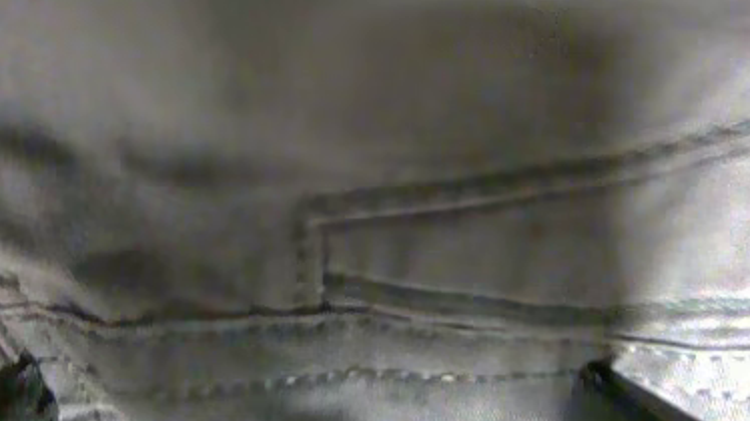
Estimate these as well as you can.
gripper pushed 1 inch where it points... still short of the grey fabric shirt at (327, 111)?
No.
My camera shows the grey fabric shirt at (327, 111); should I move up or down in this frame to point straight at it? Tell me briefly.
The answer is up.
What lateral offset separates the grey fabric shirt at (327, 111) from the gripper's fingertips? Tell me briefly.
Just about 0.1 inches to the right.
